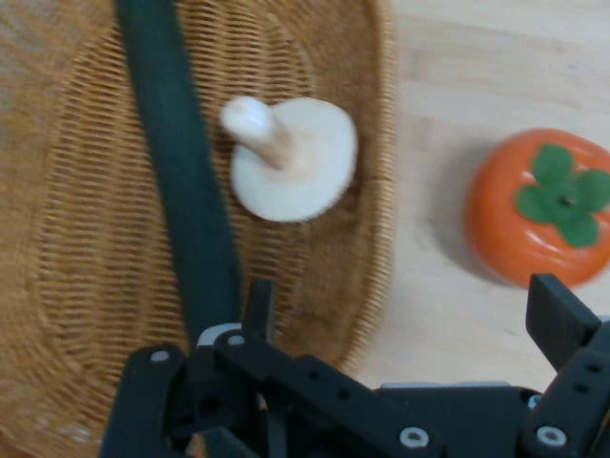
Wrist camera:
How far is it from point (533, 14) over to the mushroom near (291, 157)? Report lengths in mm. 197
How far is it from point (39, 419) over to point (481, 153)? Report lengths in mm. 298
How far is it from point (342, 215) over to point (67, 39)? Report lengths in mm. 217
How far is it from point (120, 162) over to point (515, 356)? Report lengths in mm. 264
